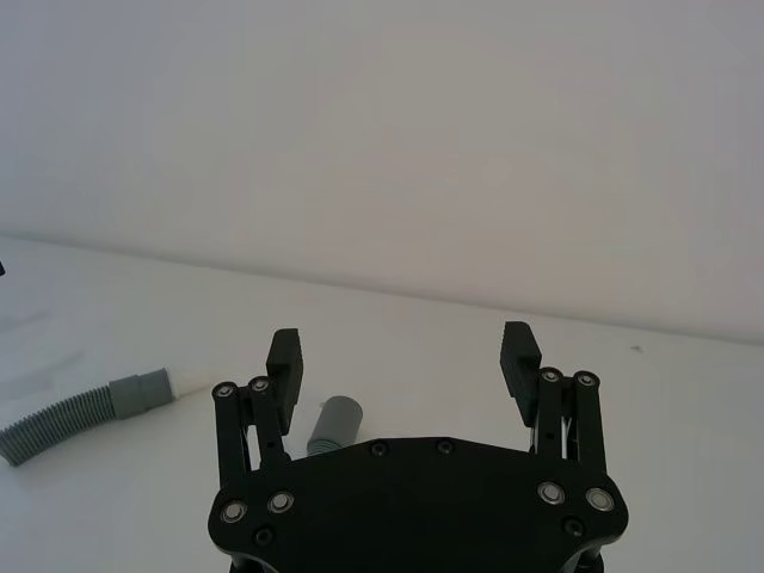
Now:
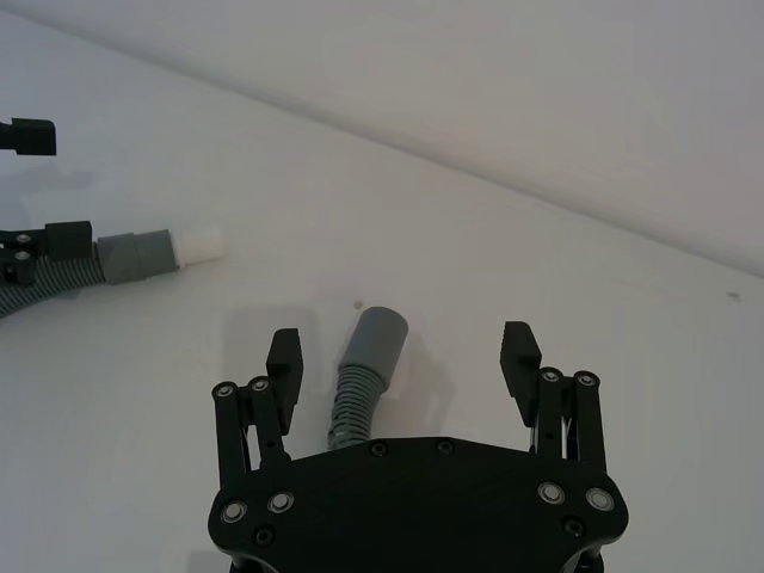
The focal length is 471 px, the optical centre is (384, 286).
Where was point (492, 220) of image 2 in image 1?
[425, 330]
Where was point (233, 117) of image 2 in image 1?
[212, 287]
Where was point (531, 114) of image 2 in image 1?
[439, 248]
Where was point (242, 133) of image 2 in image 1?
[220, 297]
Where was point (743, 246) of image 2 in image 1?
[626, 317]
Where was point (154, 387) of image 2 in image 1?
[157, 490]
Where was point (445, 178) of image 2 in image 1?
[385, 306]
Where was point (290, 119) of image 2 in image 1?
[257, 283]
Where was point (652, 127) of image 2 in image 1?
[525, 241]
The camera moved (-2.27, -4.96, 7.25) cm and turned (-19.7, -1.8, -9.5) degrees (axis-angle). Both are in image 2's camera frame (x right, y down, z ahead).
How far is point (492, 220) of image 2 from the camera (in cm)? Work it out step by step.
Same point in image 1: (425, 330)
Lens distortion: small
Corrected for the turn = (425, 330) rotated by (19.7, 1.8, 9.5) degrees = (447, 174)
Disparity in y = 174 - 220 = -46 px
Pixels from centre = 174 - 286 = -112 px
Depth = (focal length * move down - pixels from centre * move ahead) / disparity = (471 * (-4.96) - (-112) * 7.25) / (-46) = (-2336.16 - (-812)) / (-46) = -1524.16 / (-46) = 33.1 cm
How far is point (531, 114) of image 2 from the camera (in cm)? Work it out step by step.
Same point in image 1: (439, 248)
Lens distortion: small
Corrected for the turn = (439, 248) rotated by (19.7, 1.8, 9.5) degrees = (480, 86)
Disparity in x = 480 - 531 = -51 px
Pixels from centre = 480 - 384 = 96 px
Depth = (focal length * move right - pixels from centre * move ahead) / disparity = (471 * (-2.27) - 96 * 7.25) / (-51) = (-1069.17 - 696) / (-51) = -1765.17 / (-51) = 34.6 cm
